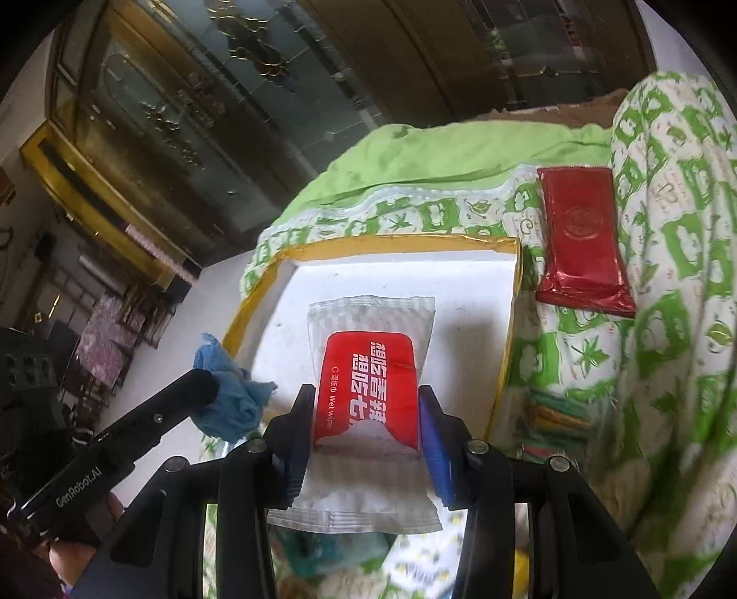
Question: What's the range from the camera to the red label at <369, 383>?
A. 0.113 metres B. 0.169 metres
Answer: A. 0.113 metres

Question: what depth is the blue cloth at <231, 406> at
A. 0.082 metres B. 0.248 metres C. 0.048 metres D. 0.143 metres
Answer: D. 0.143 metres

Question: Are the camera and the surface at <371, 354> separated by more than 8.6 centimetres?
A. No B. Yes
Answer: B. Yes

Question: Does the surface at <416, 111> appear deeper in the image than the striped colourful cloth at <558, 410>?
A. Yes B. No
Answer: A. Yes

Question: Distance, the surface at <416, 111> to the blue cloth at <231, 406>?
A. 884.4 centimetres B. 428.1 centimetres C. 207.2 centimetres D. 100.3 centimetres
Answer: D. 100.3 centimetres

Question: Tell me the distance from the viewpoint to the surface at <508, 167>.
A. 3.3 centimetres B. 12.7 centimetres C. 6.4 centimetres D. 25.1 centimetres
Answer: D. 25.1 centimetres

